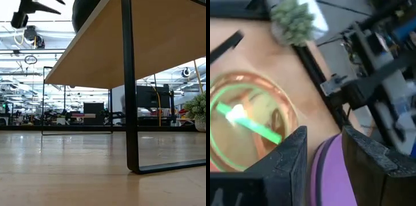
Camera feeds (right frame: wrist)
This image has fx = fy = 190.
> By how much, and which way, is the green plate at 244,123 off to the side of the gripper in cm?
Compared with the fingertips, the green plate at 244,123 sits off to the side by 9.7 centimetres left.
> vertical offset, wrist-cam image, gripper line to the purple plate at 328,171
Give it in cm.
In the gripper's own frame, the purple plate at 328,171's up/down displacement from the approach line is 12.8 centimetres down.
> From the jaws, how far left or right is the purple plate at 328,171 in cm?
In the left-right direction, the purple plate at 328,171 is displaced from the claw by 1.8 centimetres right.
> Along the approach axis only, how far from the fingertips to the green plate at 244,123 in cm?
In the pointing direction, the distance still to close between the jaws and the green plate at 244,123 is 12.8 centimetres.
